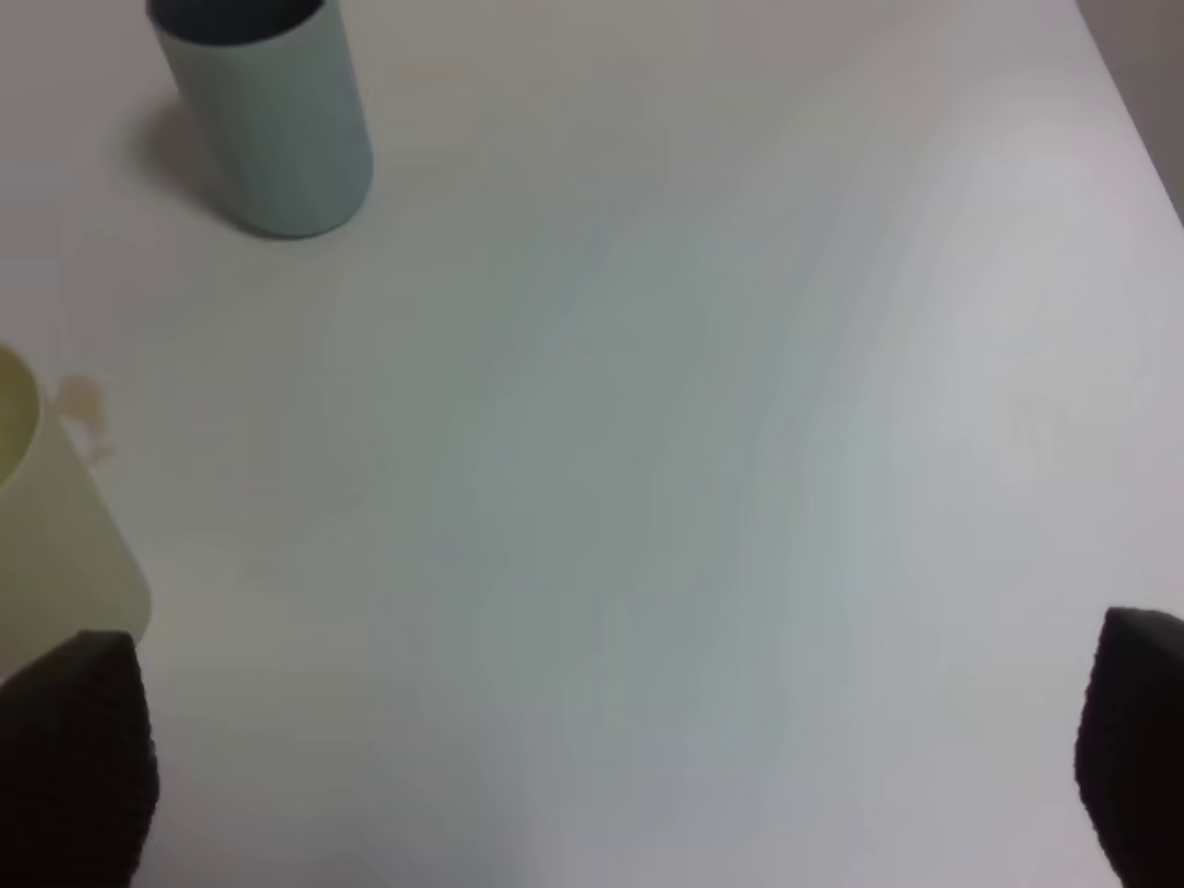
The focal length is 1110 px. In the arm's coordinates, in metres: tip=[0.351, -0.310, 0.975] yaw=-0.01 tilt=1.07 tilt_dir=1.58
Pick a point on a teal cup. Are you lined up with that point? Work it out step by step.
Teal cup: at (269, 111)
Going straight down, the gripper lands: below the image
Gap right in the image ≈ -0.123 m
Gap up in the image ≈ 0.301 m
Image right, in the arm's axes = (cos(yaw), sin(yaw)) = (cos(-0.01), sin(-0.01)) = (1.000, -0.010)
Image up, in the arm's axes = (-sin(yaw), cos(yaw)) = (0.010, 1.000)
Move = gap right × image right + gap up × image up = -0.123 × (1.000, -0.010) + 0.301 × (0.010, 1.000) = (-0.120, 0.302) m
Target = tip + move = (0.351, -0.310) + (-0.120, 0.302) = (0.231, -0.008) m
Length of the move = √((-0.120)² + 0.302²) = 0.325 m
Lined up (within 0.02 m)? 0.325 ≥ 0.02, so no
